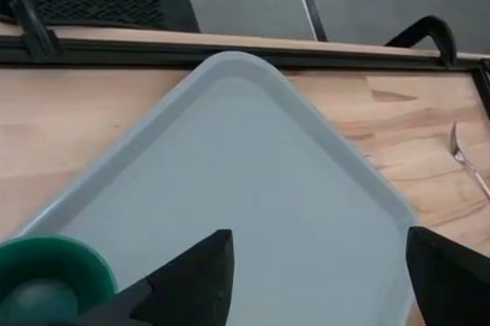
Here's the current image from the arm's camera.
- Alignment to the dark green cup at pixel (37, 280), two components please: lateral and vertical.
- 19.4 centimeters to the left, 11.3 centimeters down.
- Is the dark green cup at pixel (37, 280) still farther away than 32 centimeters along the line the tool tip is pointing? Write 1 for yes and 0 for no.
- 0
